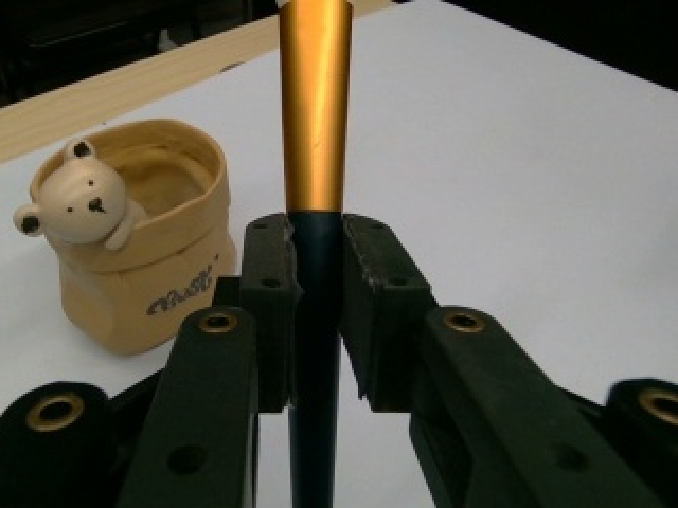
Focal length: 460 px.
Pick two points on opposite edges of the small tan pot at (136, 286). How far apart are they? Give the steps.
Actual size ~ 10.0 cm
Opposite edges: (127, 125), (154, 346)
Size in pixels = sqrt((154 - 127)**2 + (346 - 125)**2) = 223 px
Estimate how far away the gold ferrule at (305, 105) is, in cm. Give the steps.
Actual size ~ 1.2 cm
Opposite edges: (282, 105), (346, 105)
Size in pixels = 346 - 282 = 64 px
Depth = focal length * actual size / size in pixels = 460 * 1.2 / 64 = 8.6 cm
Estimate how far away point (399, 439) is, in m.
0.195
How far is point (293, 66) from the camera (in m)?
0.087
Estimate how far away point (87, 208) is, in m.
0.143
